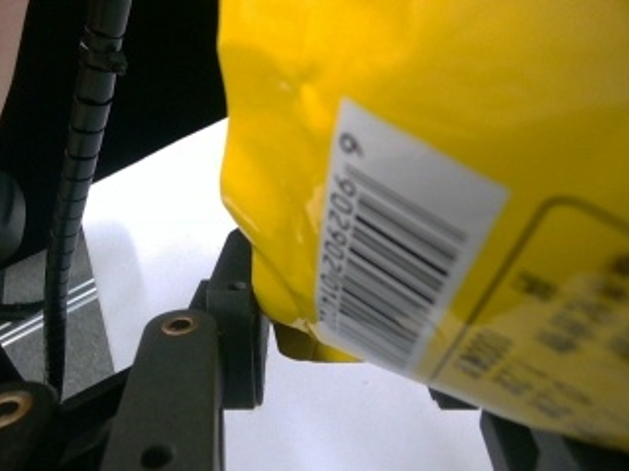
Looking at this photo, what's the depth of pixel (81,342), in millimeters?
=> That's 1085 mm.
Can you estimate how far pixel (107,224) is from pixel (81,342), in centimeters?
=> It comes to 91.8 cm.
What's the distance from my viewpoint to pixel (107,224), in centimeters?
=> I'd say 33.3 cm.
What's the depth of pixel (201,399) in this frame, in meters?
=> Pixel (201,399) sits about 0.059 m away.
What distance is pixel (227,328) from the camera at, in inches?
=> 3.2 in.
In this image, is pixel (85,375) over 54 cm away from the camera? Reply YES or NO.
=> YES
